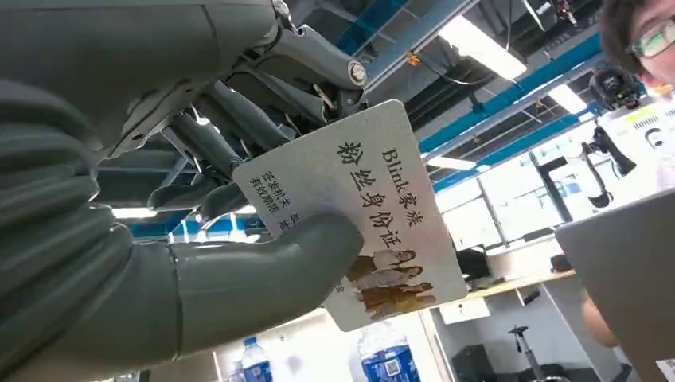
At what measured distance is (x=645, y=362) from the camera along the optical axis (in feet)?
0.687

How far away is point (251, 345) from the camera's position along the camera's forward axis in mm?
842

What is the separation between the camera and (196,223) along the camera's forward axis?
437.2cm

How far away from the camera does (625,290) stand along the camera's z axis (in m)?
0.213

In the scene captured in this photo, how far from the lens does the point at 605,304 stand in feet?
0.725

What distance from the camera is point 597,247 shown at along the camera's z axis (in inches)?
8.67

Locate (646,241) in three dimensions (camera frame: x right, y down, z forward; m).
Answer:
(0.183, 0.027, 0.206)

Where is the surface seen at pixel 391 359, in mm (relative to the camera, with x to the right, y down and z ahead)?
(55, 196, 411)

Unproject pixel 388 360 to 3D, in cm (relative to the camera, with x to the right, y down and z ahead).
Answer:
(5.2, 19.8, 41.1)

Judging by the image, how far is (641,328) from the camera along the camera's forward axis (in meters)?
0.209

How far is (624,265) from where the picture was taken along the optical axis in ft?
0.698

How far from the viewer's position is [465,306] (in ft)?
7.538
